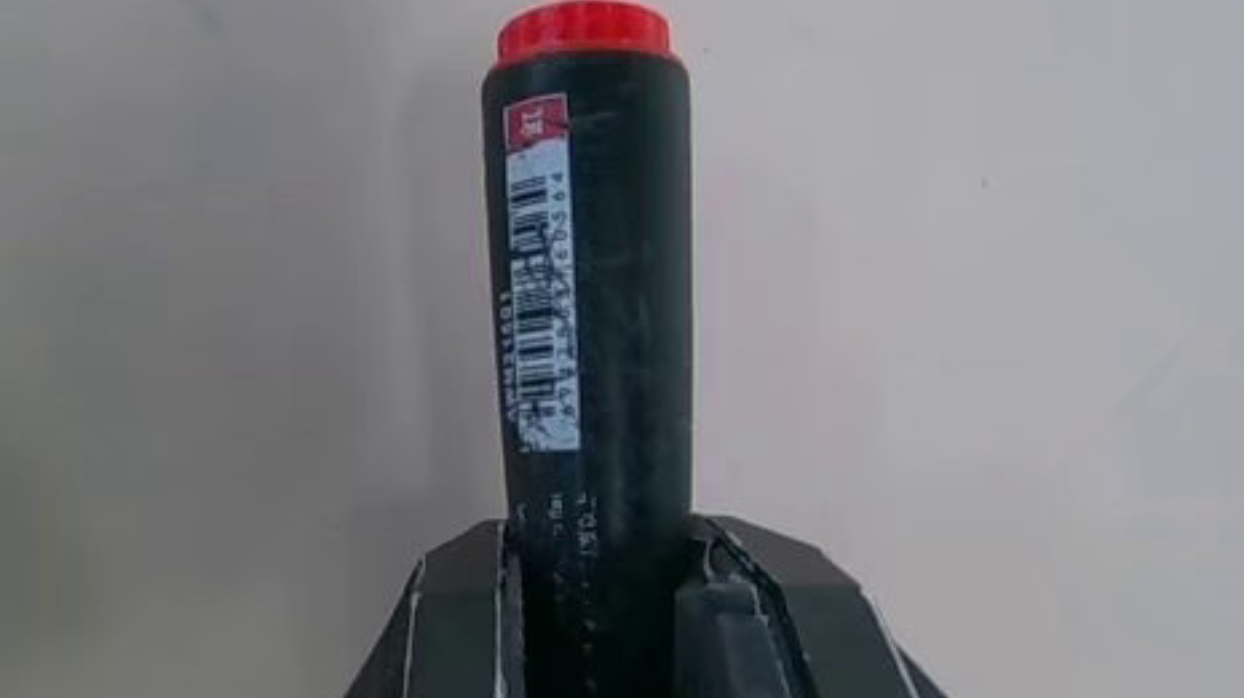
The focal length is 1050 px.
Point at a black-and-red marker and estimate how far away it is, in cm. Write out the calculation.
Pixel: (584, 94)
Edge pixels: (518, 551), (686, 547)
Size in the image = sqrt((686 - 518)^2 + (551 - 547)^2) = 168 px
True size: about 1.4 cm
Distance from the camera = focal length * true size / size in the image = 1050 * 1.4 / 168 = 8.8 cm
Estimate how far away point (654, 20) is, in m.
0.085
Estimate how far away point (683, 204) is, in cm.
8.8
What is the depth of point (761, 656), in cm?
7.0
